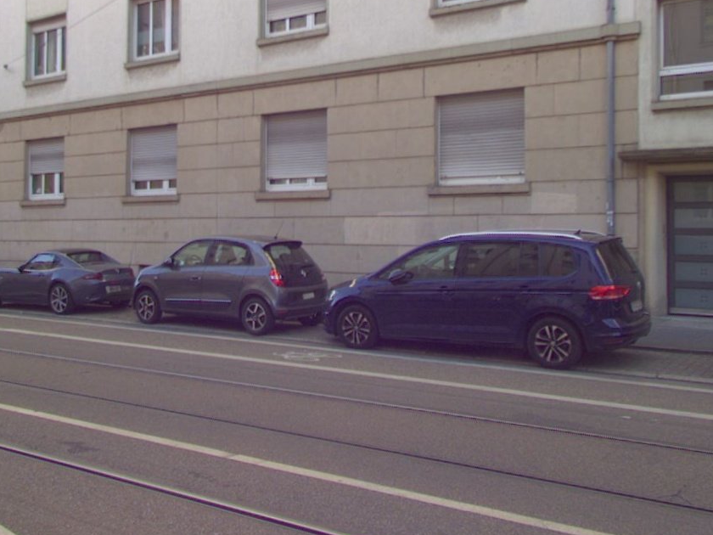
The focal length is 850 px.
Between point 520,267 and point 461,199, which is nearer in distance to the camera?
point 520,267

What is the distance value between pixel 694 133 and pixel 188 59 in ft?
35.7

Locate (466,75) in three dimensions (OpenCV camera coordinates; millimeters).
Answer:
(1956, -3377, 15432)

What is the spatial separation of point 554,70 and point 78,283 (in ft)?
30.9

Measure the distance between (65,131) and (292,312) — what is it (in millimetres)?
11130

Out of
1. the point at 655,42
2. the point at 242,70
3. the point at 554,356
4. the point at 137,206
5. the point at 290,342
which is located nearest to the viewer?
the point at 554,356

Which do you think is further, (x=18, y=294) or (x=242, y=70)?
(x=242, y=70)

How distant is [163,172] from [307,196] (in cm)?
443

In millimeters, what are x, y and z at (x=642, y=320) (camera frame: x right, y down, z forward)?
(3465, 610, 10957)

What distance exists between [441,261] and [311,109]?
5653 mm

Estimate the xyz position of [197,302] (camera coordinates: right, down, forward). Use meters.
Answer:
(-2.67, 0.57, 14.03)

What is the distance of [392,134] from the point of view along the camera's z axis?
16.3 meters

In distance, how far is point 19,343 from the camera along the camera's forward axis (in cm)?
1126

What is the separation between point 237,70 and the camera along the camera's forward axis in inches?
720

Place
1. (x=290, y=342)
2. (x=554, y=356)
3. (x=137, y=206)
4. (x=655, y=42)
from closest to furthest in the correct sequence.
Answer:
(x=554, y=356), (x=290, y=342), (x=655, y=42), (x=137, y=206)

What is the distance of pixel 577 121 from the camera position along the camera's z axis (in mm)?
14473

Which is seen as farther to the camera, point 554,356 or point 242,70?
point 242,70

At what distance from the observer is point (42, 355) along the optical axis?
33.7 ft

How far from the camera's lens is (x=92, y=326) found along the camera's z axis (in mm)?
14582

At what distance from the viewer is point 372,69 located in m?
16.4

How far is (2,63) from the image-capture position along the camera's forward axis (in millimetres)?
22790

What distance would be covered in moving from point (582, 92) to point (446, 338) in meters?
5.39

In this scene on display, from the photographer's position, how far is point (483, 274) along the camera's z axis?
11.2 meters
